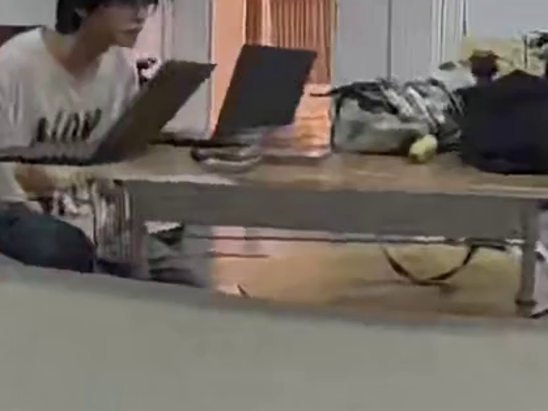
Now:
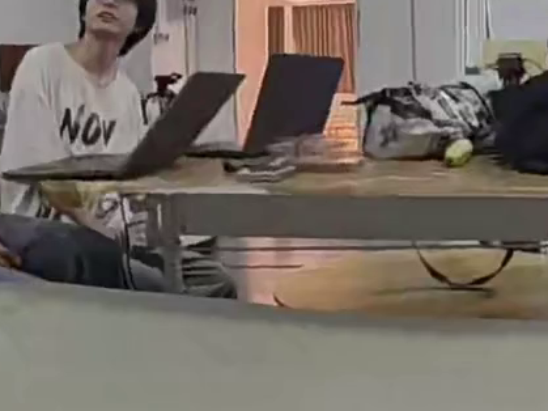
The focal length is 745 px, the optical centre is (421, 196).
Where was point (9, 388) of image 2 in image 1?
out of view
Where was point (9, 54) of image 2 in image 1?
out of view
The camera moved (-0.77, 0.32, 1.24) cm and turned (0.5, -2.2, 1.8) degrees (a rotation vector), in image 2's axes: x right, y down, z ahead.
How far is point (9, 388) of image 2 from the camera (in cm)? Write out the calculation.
In image 1: out of view, so can't triangulate
Depth by eye ≈ 67.6 cm
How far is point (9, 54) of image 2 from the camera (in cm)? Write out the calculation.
In image 1: out of view, so can't triangulate
Depth by eye ≈ 465.2 cm
